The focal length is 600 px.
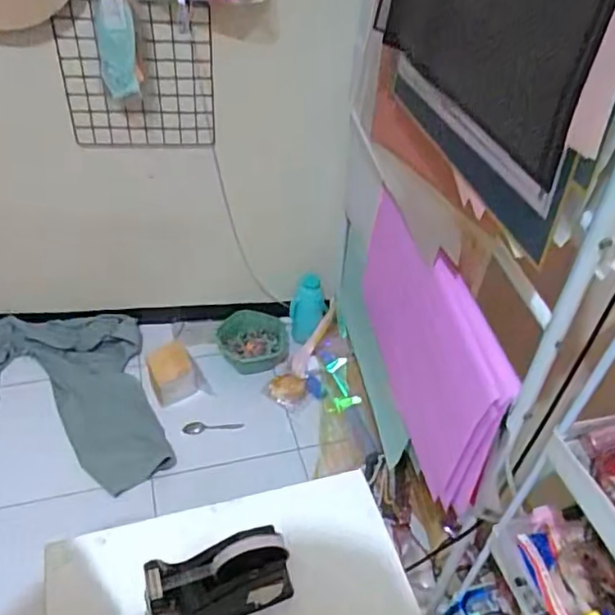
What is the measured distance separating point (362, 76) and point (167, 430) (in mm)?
1054

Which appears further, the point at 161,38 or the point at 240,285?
the point at 240,285

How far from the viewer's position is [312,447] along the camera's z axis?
5.402ft

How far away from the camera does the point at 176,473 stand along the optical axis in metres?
1.539

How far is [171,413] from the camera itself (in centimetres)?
165.2

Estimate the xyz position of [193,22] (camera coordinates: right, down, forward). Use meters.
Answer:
(-0.244, -0.613, 1.284)

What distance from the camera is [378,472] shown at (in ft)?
4.903

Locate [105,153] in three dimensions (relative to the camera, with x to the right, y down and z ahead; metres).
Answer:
(-0.498, -0.378, 1.470)

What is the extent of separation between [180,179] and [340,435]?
807mm

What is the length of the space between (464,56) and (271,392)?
43.08 inches

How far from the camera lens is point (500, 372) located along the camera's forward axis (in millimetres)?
1169

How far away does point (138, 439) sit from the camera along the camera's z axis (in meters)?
1.569

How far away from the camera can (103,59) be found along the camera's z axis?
1267 millimetres

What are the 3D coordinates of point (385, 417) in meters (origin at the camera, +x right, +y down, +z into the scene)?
(0.205, 0.288, 1.560)

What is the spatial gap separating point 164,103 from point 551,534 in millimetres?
1198

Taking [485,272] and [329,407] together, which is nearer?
[485,272]

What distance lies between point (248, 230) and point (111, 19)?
0.724 metres

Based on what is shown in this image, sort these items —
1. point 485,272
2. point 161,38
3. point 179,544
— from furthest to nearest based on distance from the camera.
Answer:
point 161,38
point 485,272
point 179,544

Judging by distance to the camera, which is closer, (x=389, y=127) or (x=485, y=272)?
(x=485, y=272)

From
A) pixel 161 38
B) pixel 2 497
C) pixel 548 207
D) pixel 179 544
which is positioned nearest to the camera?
pixel 548 207

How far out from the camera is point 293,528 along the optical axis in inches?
29.05

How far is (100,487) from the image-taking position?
4.898 ft

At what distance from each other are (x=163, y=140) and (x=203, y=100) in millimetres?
138
